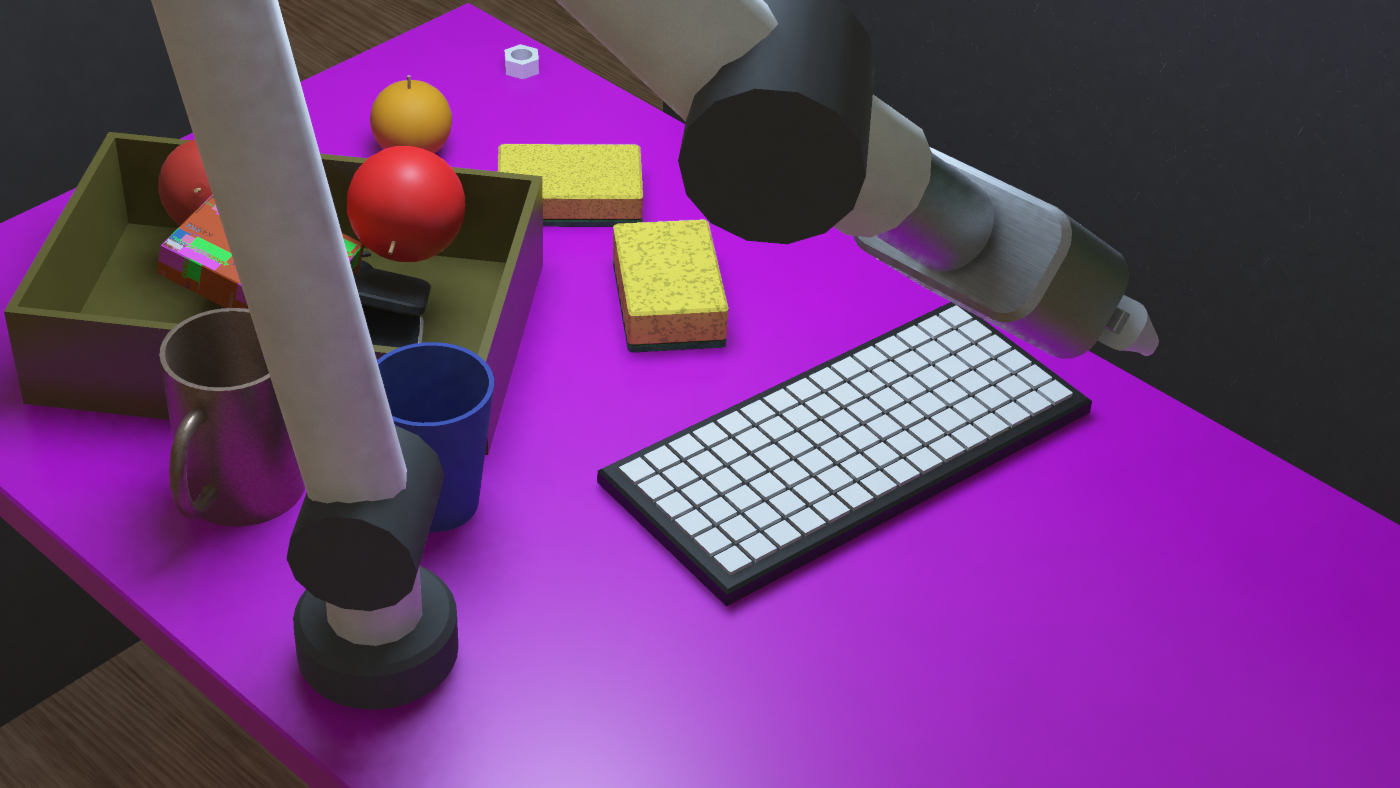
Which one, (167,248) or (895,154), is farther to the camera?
(167,248)

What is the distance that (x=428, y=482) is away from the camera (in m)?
1.174

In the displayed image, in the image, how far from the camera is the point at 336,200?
1504mm

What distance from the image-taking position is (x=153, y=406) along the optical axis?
1.383 m

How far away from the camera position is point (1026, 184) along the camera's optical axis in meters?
1.797

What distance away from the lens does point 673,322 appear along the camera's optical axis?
4.739ft

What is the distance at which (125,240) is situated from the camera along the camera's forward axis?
152.4cm

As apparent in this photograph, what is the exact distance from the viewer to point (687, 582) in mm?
1298

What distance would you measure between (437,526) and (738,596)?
0.188 meters

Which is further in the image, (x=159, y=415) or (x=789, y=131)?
(x=159, y=415)

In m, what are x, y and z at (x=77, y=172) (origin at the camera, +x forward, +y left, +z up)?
(1.992, 0.566, 0.201)

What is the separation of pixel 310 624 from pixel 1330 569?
1.998ft

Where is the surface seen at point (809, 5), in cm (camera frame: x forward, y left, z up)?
(83.0, -4.1, 14.7)

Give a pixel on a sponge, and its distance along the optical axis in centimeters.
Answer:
(669,286), 145.9 centimeters

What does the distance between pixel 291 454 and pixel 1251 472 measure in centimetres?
60.0

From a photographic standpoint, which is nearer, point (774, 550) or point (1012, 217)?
point (1012, 217)

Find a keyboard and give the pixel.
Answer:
(840, 449)

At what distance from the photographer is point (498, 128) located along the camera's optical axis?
1653 mm

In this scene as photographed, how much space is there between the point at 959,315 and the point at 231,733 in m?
1.117
